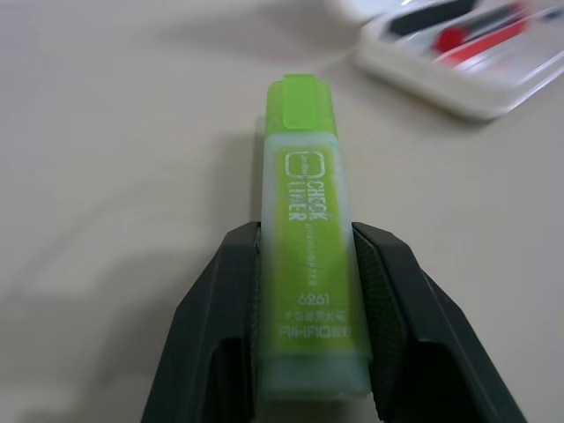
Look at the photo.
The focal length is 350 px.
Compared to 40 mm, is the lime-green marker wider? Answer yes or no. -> No.
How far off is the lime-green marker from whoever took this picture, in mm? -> Approximately 91 mm.
